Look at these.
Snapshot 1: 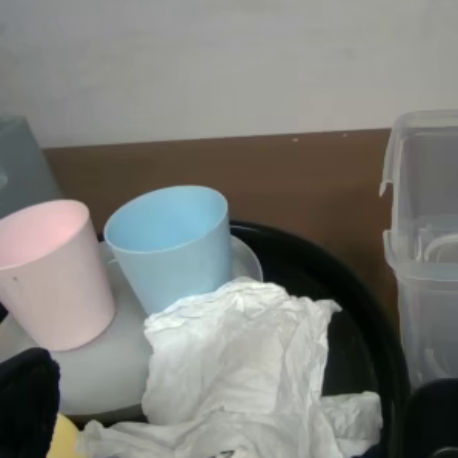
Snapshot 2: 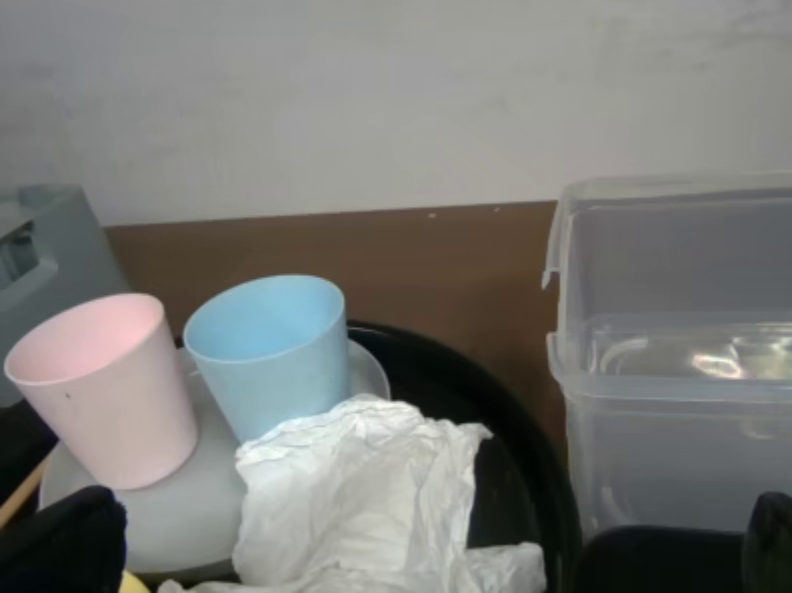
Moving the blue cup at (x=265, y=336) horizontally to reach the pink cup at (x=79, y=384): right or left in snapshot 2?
Left

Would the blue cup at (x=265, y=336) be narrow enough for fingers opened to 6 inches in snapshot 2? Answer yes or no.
Yes

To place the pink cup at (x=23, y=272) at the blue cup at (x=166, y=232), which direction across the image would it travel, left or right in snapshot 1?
Right

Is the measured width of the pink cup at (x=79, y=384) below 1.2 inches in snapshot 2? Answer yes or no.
No

